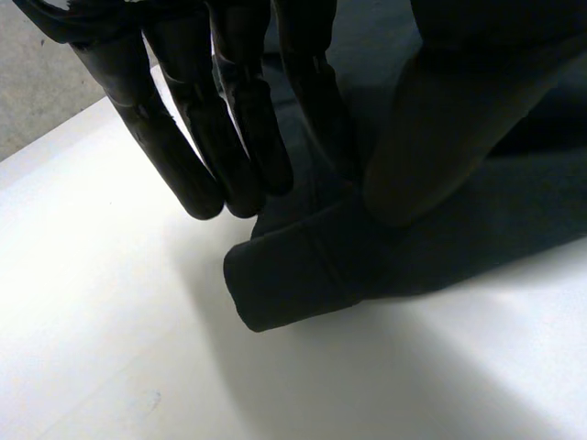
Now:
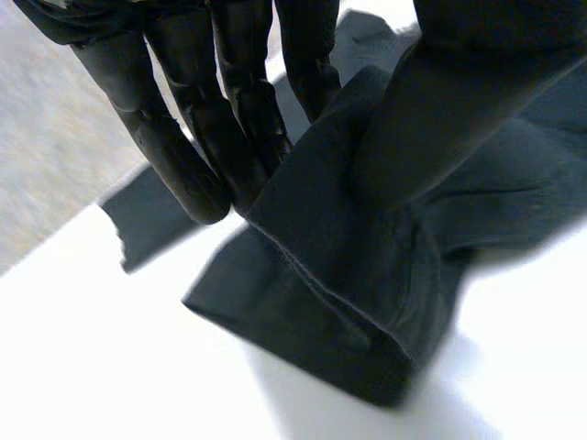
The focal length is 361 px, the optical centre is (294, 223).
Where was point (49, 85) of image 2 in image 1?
out of view
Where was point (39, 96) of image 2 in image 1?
out of view
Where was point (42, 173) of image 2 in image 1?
[22, 69]
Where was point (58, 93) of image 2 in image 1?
out of view
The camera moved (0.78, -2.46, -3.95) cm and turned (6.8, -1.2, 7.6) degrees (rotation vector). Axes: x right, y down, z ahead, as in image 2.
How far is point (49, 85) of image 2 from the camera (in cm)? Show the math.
Match in image 1: out of view, so can't triangulate
Depth ≈ 56.3 cm
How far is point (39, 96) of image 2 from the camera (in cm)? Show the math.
Match in image 1: out of view, so can't triangulate
Depth ≈ 55.8 cm
